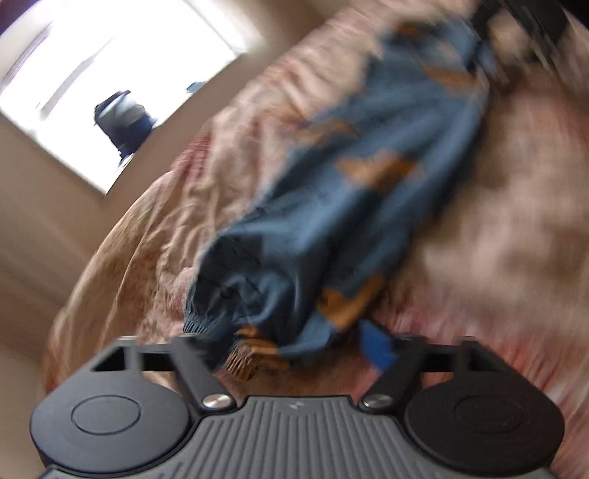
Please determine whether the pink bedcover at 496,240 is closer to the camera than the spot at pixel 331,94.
Yep
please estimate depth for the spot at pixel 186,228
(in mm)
Approx. 343 mm
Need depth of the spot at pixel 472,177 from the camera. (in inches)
Approx. 6.7 in
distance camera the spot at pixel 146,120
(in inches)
Approx. 52.7 in
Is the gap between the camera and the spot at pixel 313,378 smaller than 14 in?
Yep
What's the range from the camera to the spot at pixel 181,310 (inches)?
Approx. 10.5 in
